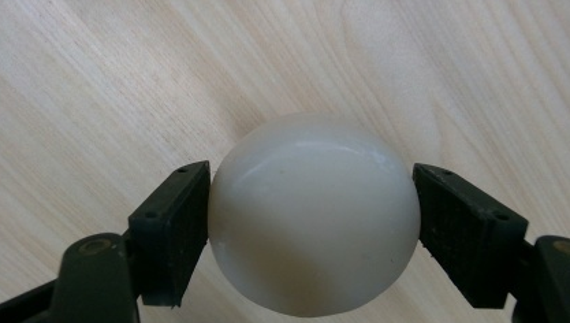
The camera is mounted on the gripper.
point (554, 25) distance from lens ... 14.0cm.
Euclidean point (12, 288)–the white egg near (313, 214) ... 18.8cm.
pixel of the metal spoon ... No metal spoon visible.
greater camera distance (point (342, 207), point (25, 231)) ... Point (25, 231).
